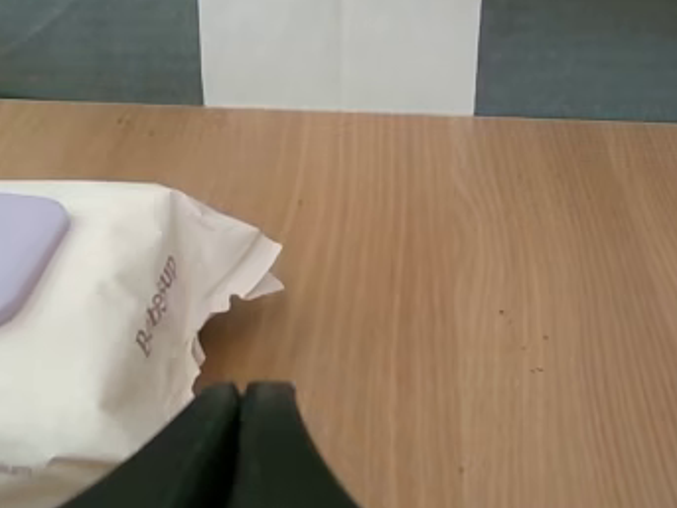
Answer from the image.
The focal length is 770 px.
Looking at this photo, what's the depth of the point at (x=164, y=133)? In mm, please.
approximately 423 mm
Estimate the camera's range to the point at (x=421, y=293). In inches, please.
approximately 12.5 in
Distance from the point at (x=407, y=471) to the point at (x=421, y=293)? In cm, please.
approximately 8.7 cm
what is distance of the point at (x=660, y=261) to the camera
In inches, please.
approximately 13.1 in
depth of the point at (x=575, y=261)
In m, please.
approximately 0.334 m
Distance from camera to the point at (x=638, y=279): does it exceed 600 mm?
no
